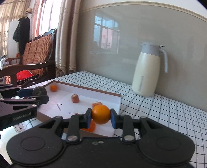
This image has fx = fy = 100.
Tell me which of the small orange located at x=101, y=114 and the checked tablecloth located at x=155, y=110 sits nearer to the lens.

the small orange

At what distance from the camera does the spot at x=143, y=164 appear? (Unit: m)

about 0.033 metres

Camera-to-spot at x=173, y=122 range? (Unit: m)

about 0.280 metres

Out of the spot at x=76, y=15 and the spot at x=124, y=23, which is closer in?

the spot at x=124, y=23

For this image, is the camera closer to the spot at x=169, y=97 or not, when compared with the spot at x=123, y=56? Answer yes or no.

yes

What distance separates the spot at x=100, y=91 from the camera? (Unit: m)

about 0.391 metres

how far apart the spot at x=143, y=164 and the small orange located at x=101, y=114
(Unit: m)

about 0.098 metres

